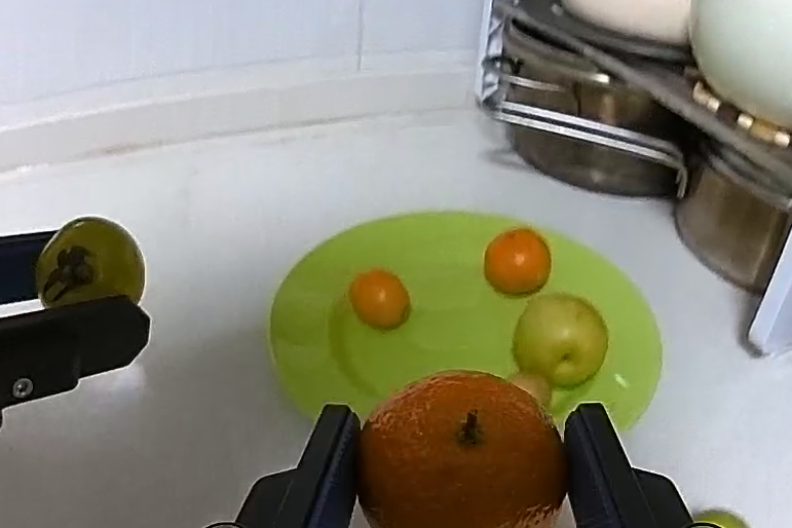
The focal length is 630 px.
i wonder if the green apple at x=558, y=342 is wider than 30 mm
(Y/N) Y
What is the distance between the green apple at x=558, y=342 and the bright orange at x=381, y=301, measured point to point? 102 mm
